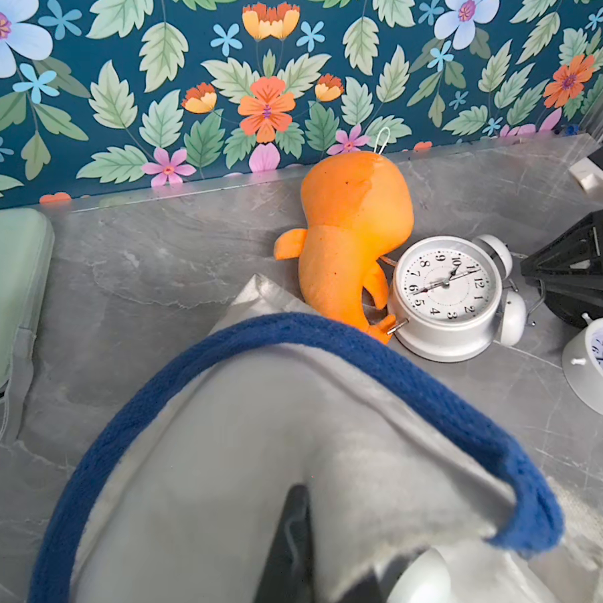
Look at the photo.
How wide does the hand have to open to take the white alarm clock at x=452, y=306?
about 11.2 centimetres
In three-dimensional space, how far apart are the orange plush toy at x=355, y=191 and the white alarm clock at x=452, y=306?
about 14.2 centimetres
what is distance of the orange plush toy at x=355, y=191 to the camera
about 44.9 centimetres
